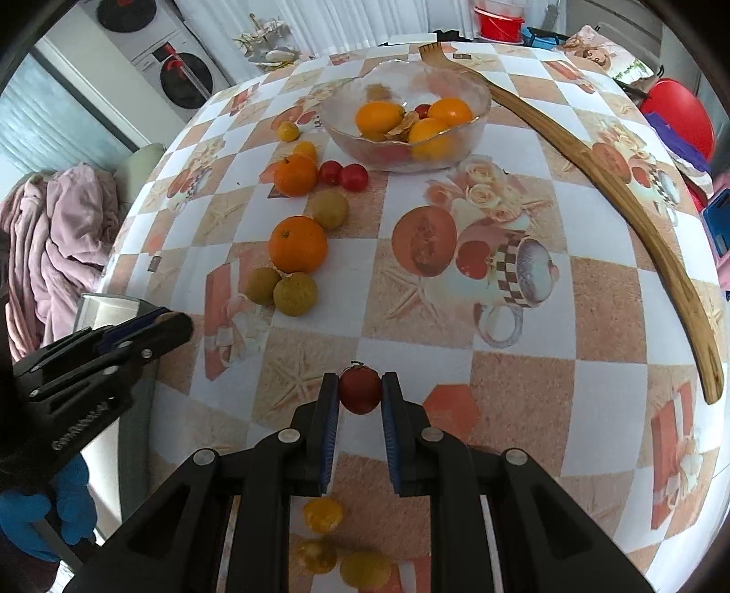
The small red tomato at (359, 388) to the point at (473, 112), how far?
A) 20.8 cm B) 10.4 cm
A) 20.8 cm

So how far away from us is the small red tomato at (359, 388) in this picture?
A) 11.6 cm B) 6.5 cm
A) 11.6 cm

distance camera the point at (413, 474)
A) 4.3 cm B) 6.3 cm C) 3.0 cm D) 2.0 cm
B) 6.3 cm

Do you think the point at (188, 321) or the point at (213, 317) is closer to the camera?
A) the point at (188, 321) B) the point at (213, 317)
A) the point at (188, 321)

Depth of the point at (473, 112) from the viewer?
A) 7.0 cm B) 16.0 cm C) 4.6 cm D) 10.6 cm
B) 16.0 cm

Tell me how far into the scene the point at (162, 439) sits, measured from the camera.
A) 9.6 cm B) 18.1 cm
B) 18.1 cm

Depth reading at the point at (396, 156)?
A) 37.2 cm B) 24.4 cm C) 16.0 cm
C) 16.0 cm

